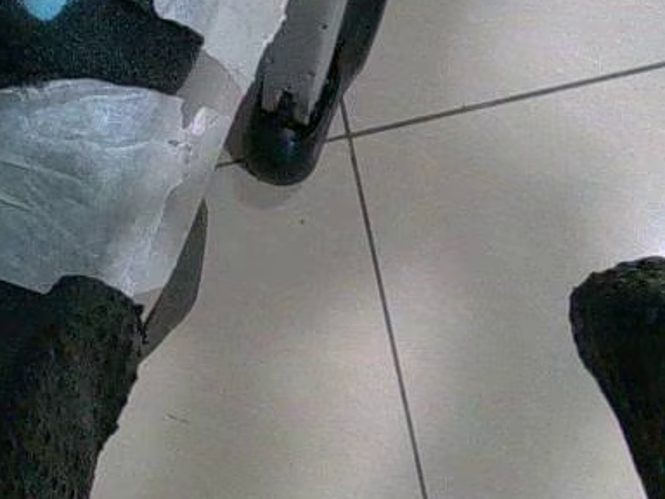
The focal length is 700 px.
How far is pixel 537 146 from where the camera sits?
53.9cm

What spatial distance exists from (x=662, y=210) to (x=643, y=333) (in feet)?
1.623

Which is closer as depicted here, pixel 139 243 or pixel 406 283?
pixel 139 243

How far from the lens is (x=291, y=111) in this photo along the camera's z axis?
0.495 meters

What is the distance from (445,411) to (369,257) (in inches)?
5.47

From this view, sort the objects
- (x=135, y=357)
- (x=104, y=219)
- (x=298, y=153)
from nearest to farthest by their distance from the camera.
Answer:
(x=135, y=357)
(x=104, y=219)
(x=298, y=153)

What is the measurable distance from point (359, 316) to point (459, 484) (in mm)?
160

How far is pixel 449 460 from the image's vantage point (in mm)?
572

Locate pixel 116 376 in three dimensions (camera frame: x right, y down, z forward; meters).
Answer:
(-0.029, 0.017, 0.094)

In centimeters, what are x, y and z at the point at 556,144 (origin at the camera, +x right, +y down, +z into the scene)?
(16.9, -7.9, 53.7)

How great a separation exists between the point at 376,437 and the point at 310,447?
0.180 ft

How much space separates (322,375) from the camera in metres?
0.569

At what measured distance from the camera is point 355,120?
1.812ft

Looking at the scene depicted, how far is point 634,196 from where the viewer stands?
1.758 ft

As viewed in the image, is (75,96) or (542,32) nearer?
(75,96)

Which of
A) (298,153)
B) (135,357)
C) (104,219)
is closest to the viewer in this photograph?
(135,357)

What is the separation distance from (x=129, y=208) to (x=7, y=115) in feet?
0.083

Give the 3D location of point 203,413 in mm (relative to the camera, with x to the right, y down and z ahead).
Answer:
(-108, 137, 581)

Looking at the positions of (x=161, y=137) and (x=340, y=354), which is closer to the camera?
(x=161, y=137)

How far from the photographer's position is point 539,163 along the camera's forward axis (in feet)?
1.772

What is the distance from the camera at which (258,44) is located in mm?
154

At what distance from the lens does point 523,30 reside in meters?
0.529

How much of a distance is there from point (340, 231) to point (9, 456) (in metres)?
0.496
